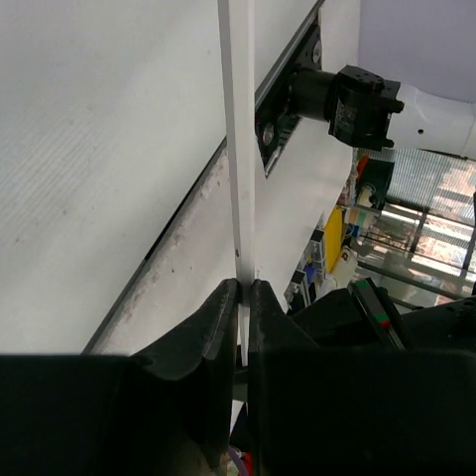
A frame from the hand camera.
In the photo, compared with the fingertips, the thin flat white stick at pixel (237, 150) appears higher.
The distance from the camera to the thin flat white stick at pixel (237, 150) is 101mm.
